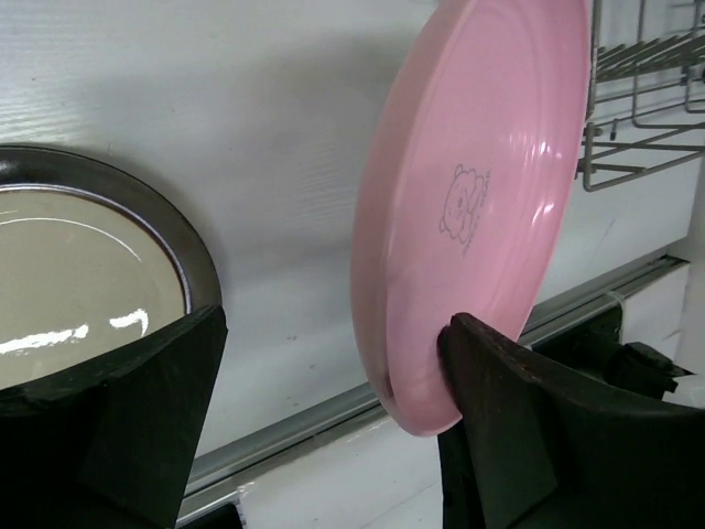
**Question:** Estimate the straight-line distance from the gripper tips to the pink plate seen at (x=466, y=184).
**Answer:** 9.1 centimeters

